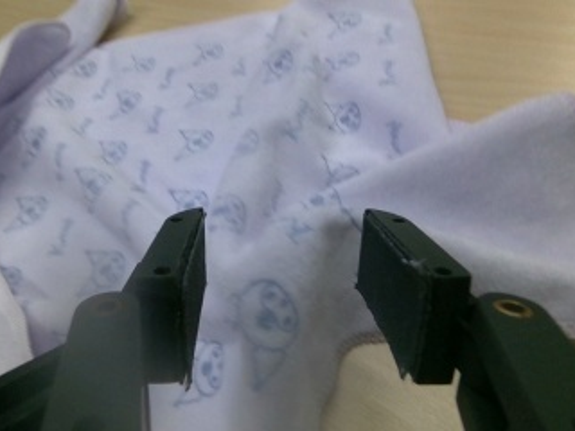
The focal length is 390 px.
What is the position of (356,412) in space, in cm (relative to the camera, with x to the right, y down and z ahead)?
(2.5, 7.2, 14.6)

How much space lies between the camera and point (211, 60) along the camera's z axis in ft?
0.966

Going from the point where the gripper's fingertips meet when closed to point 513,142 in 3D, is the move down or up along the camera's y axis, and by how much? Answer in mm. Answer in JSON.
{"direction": "up", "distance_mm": 36}

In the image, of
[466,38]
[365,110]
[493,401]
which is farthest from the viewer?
[466,38]

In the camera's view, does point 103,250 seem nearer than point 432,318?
No

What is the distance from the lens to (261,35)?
0.301 m

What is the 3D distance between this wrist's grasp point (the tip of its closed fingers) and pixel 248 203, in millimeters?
72

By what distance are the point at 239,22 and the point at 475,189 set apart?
0.246 m

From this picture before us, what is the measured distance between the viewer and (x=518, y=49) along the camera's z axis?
0.258 meters

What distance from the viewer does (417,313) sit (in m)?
0.075

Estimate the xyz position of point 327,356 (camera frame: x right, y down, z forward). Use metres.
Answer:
(0.015, 0.054, 0.150)

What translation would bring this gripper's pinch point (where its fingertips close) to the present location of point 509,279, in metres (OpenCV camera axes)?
(0.077, 0.013, 0.026)

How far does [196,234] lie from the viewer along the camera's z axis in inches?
3.66

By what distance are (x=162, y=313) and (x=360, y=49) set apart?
9.16 inches

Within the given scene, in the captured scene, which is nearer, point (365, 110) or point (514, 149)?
point (514, 149)

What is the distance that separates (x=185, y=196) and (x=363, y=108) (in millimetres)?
110

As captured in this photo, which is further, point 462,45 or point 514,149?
point 462,45

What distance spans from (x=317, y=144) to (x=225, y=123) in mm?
69

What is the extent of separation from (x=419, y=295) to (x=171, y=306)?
0.151 ft

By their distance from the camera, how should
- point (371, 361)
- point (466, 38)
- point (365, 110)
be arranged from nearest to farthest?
point (371, 361) < point (365, 110) < point (466, 38)

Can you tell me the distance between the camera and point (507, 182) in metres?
0.157

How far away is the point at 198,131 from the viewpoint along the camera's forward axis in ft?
0.813

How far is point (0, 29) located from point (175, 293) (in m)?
0.537

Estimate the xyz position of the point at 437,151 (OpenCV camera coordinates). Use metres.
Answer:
(0.061, -0.026, 0.167)

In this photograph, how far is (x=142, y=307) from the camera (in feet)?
0.232

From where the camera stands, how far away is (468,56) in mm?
261

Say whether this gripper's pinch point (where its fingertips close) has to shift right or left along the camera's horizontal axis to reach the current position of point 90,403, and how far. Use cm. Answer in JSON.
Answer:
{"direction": "left", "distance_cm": 2.2}
